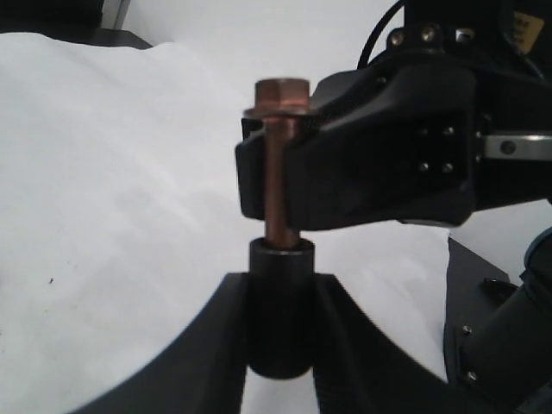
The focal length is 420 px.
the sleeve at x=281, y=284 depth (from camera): 104 mm
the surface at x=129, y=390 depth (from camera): 65 mm
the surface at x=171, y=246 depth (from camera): 348 mm
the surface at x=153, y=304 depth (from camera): 290 mm
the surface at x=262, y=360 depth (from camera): 107 mm
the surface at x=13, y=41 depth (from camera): 519 mm
